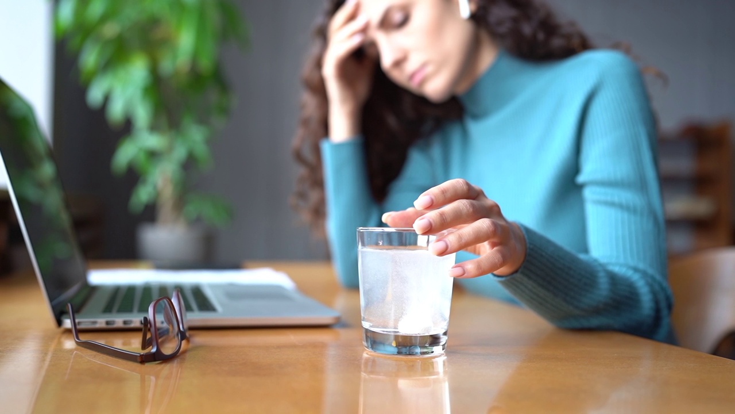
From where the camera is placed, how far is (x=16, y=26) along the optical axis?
9.25 feet

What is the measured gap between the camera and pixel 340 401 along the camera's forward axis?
41 centimetres

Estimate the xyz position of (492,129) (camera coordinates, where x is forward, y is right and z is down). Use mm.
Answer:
(1305, 246, -152)

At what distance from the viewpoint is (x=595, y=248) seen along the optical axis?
36.3 inches

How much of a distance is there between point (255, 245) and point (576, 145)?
357 cm

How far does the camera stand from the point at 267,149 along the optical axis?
14.5 ft

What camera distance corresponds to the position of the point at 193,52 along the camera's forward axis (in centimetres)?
280

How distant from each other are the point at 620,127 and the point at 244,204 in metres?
3.61

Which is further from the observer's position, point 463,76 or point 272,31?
point 272,31

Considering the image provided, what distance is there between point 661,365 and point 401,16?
81 cm

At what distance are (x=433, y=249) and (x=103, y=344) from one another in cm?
30

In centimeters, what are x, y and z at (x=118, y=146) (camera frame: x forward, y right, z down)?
(391, -147, -35)

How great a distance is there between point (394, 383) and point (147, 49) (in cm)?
286

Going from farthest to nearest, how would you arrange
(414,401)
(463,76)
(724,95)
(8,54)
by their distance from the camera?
1. (724,95)
2. (8,54)
3. (463,76)
4. (414,401)

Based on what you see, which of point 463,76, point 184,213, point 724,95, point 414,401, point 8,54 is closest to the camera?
point 414,401

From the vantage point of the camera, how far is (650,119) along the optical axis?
1046 millimetres

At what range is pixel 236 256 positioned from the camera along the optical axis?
4414 mm

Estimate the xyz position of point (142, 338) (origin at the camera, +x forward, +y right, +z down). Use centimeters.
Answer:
(54, -18, 11)

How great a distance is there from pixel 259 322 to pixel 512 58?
83cm

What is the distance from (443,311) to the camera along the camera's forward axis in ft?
1.77

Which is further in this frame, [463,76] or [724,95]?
[724,95]

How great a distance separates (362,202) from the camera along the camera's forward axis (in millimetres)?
1294

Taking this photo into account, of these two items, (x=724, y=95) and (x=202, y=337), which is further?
(x=724, y=95)
